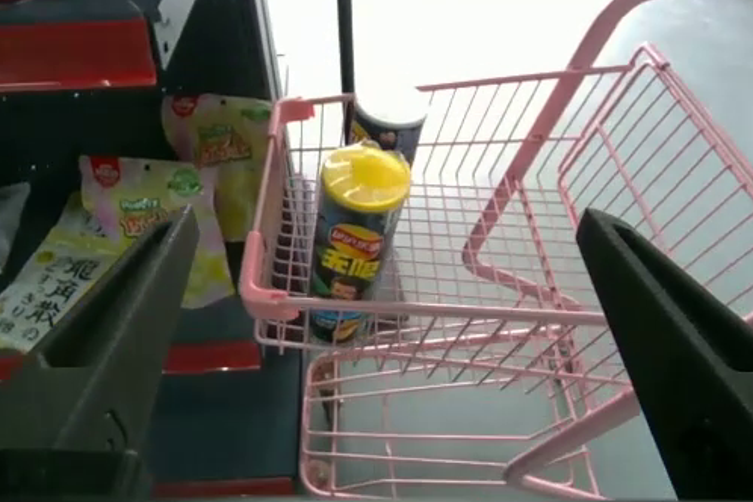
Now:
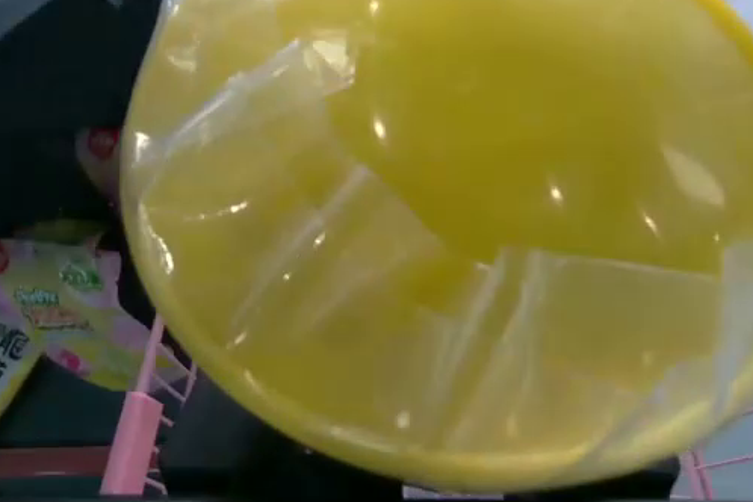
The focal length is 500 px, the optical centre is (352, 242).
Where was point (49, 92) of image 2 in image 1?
hidden
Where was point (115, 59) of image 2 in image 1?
[207, 41]
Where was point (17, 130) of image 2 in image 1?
[107, 96]
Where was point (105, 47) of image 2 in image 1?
[203, 31]
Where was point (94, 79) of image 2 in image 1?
[186, 56]
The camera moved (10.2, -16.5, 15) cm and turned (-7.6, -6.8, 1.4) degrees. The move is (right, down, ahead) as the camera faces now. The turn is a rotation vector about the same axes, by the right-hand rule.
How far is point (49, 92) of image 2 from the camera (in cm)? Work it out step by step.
Match in image 1: hidden, so can't triangulate
Depth: about 49.3 cm
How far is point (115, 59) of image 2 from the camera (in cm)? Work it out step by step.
Match in image 1: (207, 41)
Lens distortion: small
With the camera's turn undone = (207, 41) rotated by (7.6, 6.8, -1.4) degrees = (257, -31)
Shift in x = 257 - 115 = 142 px
Pixels from centre = 257 - 352 = -95 px
Depth = (focal length * move right - pixels from centre * move ahead) / shift = (500 * 10.2 - (-95) * 15) / 142 = (5100 - (-1425)) / 142 = 6525 / 142 = 46.0 cm
